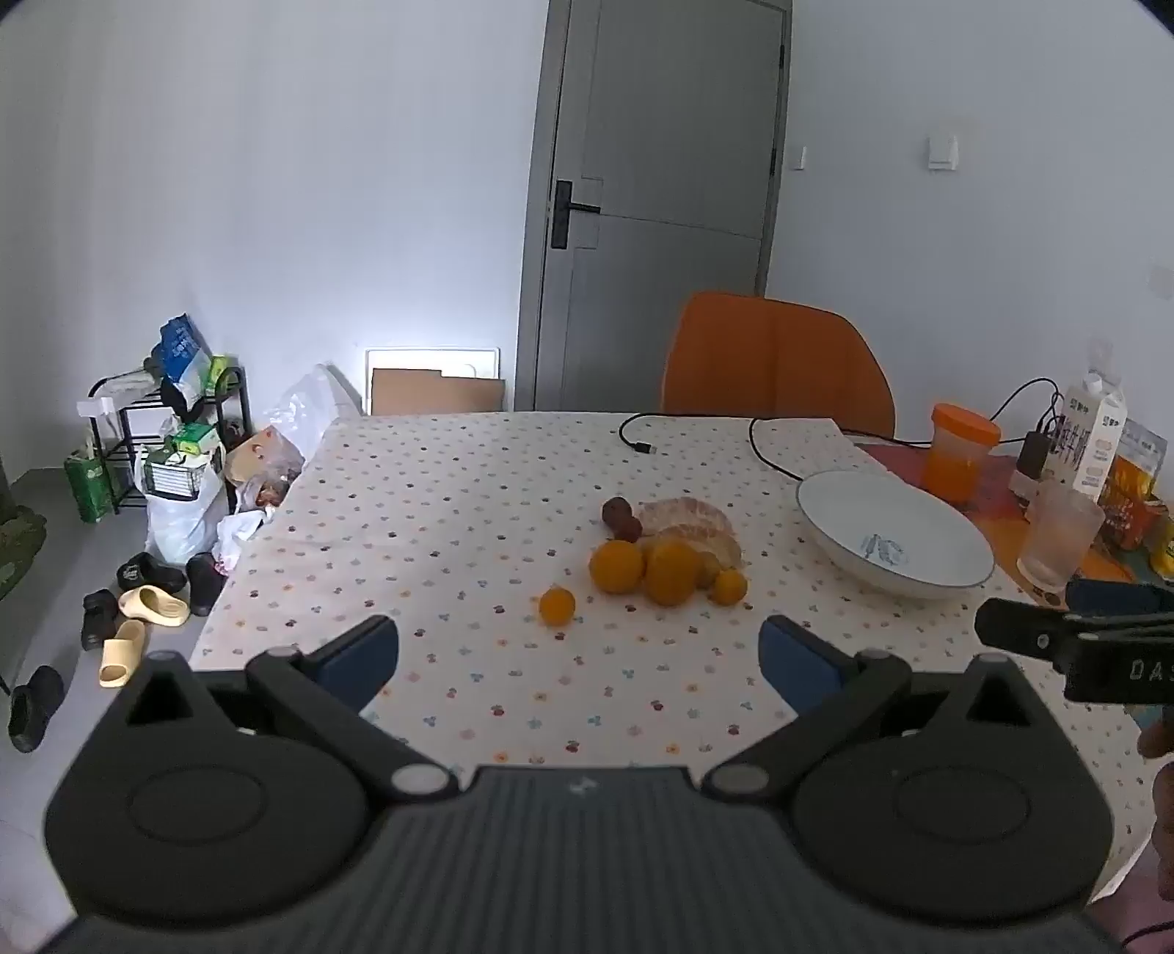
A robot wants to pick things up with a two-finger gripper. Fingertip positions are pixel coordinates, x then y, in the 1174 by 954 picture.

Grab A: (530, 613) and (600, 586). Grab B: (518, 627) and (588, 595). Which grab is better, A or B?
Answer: B

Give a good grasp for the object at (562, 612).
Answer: [[511, 609], [599, 613]]

